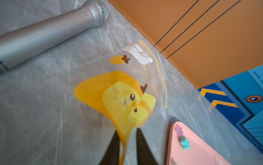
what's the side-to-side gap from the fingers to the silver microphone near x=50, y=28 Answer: Left 11.6 cm
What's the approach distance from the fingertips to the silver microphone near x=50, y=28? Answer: 9.1 cm
